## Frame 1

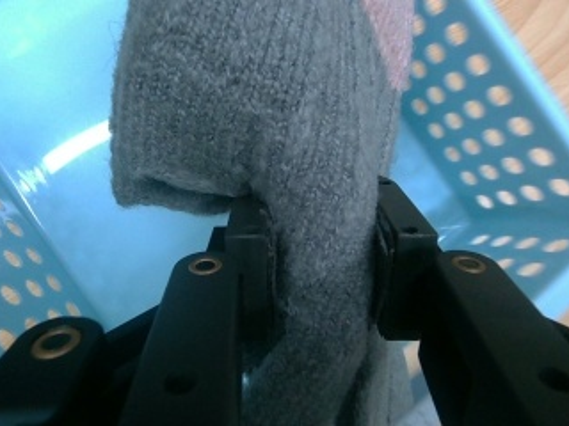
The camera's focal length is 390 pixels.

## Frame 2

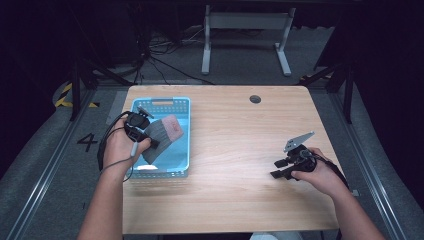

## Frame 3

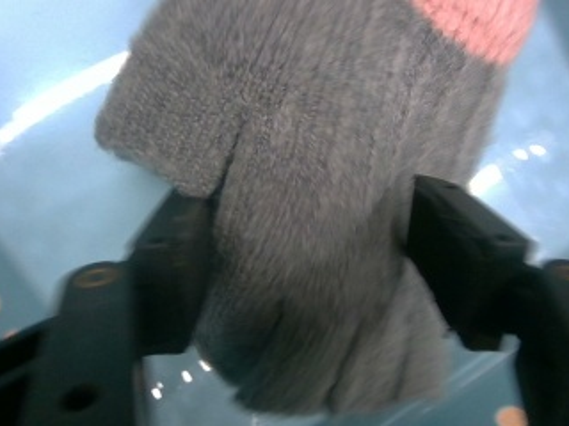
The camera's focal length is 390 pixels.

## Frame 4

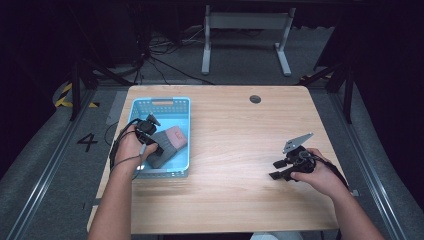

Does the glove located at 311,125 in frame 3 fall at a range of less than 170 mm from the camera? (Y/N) Y
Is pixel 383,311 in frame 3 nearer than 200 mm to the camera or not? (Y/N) Y
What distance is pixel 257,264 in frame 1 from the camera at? 79 mm
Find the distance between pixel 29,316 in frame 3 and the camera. 127 mm
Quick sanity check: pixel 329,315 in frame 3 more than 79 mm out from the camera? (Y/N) Y
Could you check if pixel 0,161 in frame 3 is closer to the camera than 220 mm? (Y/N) Y
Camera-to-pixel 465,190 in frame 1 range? 207 mm
